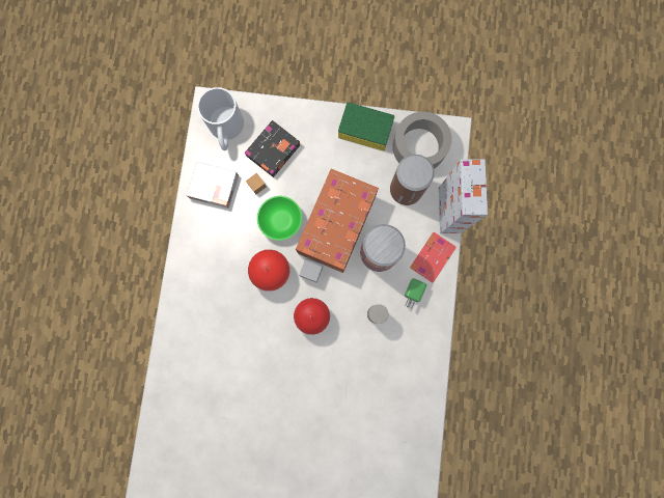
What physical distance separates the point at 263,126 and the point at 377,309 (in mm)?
436

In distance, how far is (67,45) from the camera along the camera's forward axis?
2037mm

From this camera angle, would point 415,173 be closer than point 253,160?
Yes

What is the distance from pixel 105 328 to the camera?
1878mm

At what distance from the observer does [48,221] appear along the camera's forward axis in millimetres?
1936

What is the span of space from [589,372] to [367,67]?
1.437m

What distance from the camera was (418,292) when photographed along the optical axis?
94.1cm

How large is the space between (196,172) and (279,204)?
17.2 cm

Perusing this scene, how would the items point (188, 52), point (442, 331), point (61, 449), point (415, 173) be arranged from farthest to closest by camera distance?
point (188, 52), point (61, 449), point (442, 331), point (415, 173)

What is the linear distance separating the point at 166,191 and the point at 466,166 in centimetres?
142.6

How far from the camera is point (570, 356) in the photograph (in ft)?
6.070

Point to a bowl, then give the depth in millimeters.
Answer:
(279, 218), 986 millimeters

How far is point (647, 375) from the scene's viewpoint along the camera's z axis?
6.033 ft

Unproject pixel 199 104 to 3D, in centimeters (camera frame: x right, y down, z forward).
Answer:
(-24.8, -27.1, 94.1)

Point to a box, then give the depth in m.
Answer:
[272, 148], 0.984 m

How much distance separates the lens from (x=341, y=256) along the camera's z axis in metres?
0.909

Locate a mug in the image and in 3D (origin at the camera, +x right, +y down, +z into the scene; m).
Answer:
[218,111], at (-0.230, -0.279, 1.018)

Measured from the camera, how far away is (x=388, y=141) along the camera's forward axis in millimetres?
1010

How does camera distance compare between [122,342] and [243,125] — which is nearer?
[243,125]

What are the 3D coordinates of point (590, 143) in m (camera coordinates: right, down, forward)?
(1.011, -0.411, 1.962)
